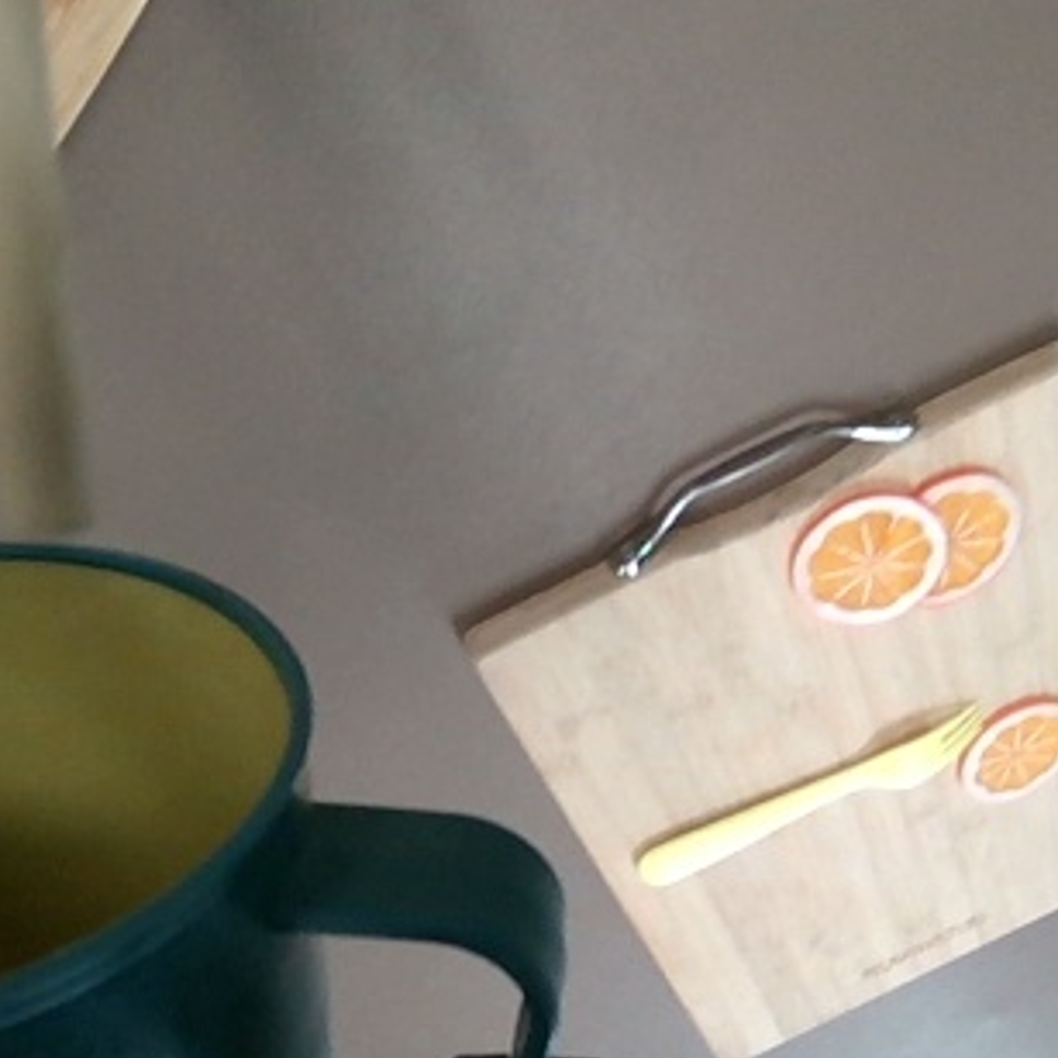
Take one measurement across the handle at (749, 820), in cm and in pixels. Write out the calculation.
Real span ≈ 10.1 cm
Edge pixels: (643, 874), (859, 766)
Apparent span = √((859 − 643)² + (874 − 766)²) = 241 px
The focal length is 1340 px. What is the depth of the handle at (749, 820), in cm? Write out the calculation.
Distance from the camera = focal length × real span / apparent span = 1340 × 10.1 / 241 = 56.2 cm
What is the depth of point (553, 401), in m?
0.428
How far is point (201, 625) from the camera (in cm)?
16.5
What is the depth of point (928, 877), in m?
0.636
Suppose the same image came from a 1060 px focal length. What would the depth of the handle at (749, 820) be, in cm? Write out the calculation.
Distance from the camera = focal length × real span / apparent span = 1060 × 10.1 / 241 = 44.4 cm
